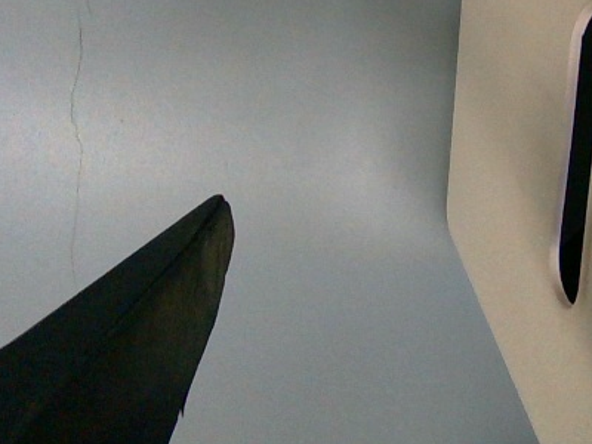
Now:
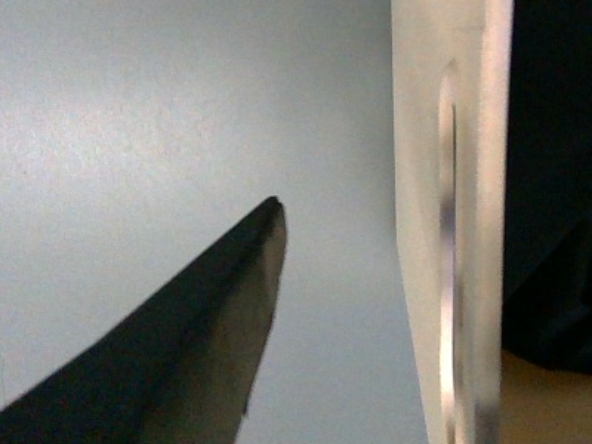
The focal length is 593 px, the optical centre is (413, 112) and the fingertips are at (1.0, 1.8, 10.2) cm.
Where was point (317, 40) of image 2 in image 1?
[389, 28]
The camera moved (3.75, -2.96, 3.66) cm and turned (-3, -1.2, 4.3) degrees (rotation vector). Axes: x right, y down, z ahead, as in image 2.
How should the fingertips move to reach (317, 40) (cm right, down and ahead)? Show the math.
Match in image 1: (389, 28)
Lens distortion: small
Without the rotation = (389, 28) rotated by (3, 1.2, -4.3) degrees = (394, -2)
Parallax in x = 394 − 317 = 77 px
Pixels from centre = 394 − 413 = -19 px
Depth = (focal length × move right − pixels from centre × move ahead) ÷ parallax = (593 × 3.75 − (-19) × 3.66) ÷ 77 = (2223.75 − (-69.54)) ÷ 77 = 2293.29 ÷ 77 = 29.8 cm
Right of the camera = (x − centre x) × depth ÷ focal length = (317 − 413) × 29.8 ÷ 593 = -4.8 cm
Down from the camera = (y − centre y) × depth ÷ focal length = (40 − 112) × 29.8 ÷ 593 = -3.6 cm
Offset = (right, down, depth) − fingertips = (-4.8, -3.6, 29.8) − (1.0, 1.8, 10.2) = (-5.8, -5.4, 19.6) cm
If I closed now, would that point be between the fingertips? no
